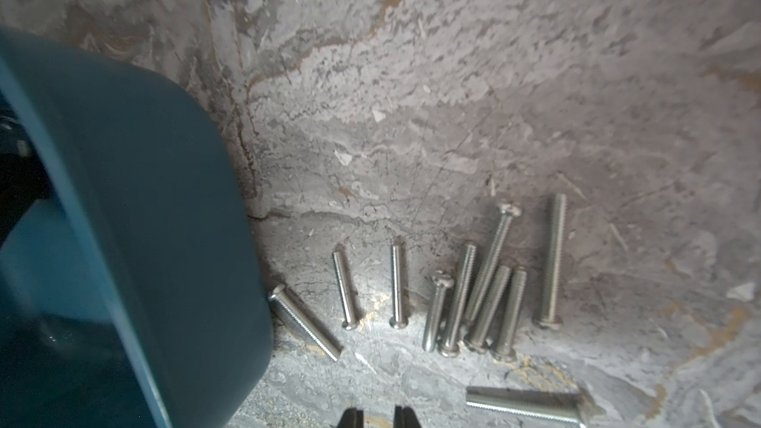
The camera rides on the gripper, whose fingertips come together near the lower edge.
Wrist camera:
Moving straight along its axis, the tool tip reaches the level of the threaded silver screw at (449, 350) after three centimetres.
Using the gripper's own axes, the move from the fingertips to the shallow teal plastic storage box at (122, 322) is seven centimetres left, four centimetres up and zero centimetres forward.
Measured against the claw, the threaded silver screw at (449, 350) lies right.
